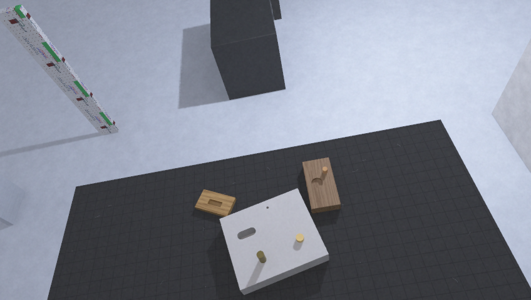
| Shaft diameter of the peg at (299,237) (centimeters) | 1.5 |
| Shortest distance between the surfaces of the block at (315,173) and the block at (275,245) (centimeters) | 0.9 |
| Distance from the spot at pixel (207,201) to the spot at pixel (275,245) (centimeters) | 19.4 |
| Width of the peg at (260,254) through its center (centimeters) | 1.3 |
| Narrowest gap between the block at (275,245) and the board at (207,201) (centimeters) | 1.2 |
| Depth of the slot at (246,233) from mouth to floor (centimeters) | 2.7 |
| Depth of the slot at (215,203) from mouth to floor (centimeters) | 0.8 |
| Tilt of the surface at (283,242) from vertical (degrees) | 90 |
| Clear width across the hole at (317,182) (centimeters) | 2.4 |
